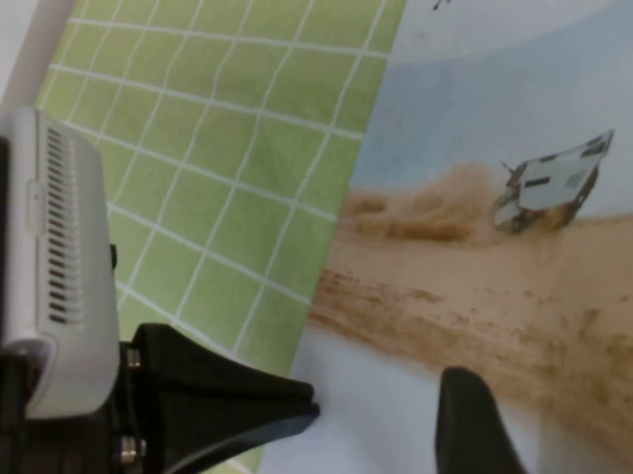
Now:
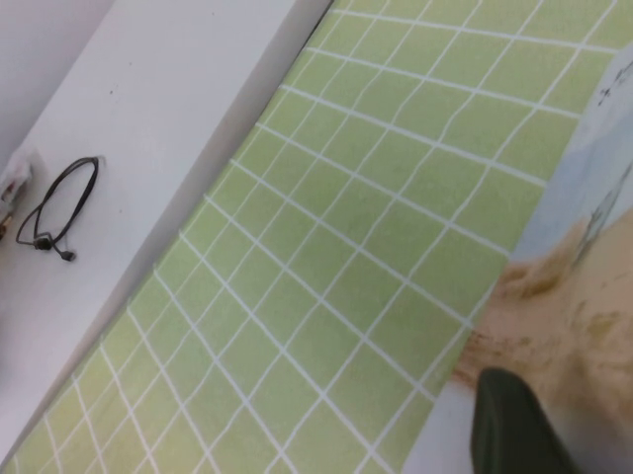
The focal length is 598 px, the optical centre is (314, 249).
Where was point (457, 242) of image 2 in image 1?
[244, 200]
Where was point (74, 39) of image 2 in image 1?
out of view
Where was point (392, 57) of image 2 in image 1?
[153, 16]
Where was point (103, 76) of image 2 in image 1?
out of view
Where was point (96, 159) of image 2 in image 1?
out of view
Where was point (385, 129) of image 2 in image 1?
[159, 95]
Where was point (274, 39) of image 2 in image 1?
[36, 14]
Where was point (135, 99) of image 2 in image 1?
out of view
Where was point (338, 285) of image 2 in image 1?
[141, 271]
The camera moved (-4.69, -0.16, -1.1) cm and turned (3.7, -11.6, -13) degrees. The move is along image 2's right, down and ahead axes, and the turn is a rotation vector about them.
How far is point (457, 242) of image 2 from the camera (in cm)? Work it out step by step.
Match in image 1: (244, 200)
Lens distortion: small
Corrected for the turn = (244, 200) rotated by (-3.7, 11.6, 13) degrees = (373, 238)
Parallax in x = 373 - 457 = -84 px
Pixels from centre = 373 - 314 = 59 px
Depth = (focal length * move right - pixels from centre * move ahead) / parallax = (598 * (-4.69) - 59 * (-1.1)) / (-84) = (-2804.62 - (-64.9)) / (-84) = -2739.72 / (-84) = 32.6 cm
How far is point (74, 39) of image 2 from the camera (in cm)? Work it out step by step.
Match in image 1: out of view, so can't triangulate
Depth ~ 112.8 cm
